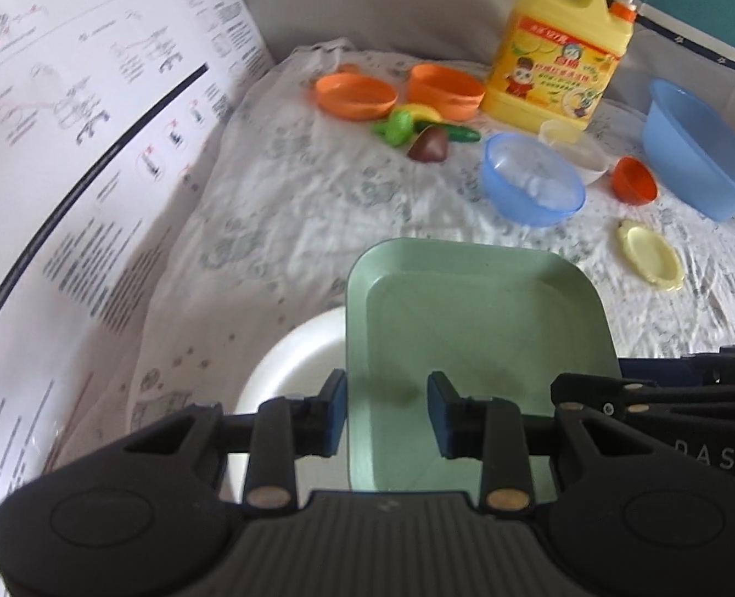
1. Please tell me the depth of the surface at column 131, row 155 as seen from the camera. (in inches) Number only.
12
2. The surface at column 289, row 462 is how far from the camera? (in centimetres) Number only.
7
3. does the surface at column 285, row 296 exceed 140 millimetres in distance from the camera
yes
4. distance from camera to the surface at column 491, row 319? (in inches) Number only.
7
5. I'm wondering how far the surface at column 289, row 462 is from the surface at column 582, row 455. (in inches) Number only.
2
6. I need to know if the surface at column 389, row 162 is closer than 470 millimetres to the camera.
yes
